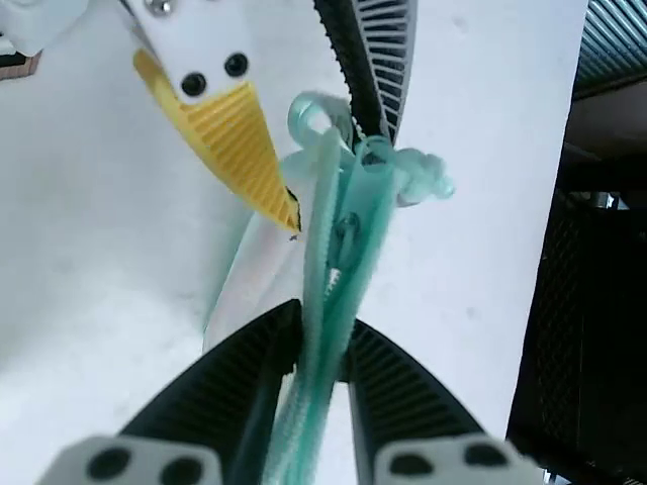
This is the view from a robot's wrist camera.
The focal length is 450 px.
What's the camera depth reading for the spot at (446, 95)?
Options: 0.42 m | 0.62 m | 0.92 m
0.42 m
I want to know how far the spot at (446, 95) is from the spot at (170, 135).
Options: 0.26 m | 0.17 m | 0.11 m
0.26 m
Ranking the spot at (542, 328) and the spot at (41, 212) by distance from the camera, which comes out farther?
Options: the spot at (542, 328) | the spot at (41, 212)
the spot at (542, 328)
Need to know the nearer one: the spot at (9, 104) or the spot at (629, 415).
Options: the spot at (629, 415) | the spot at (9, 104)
the spot at (9, 104)
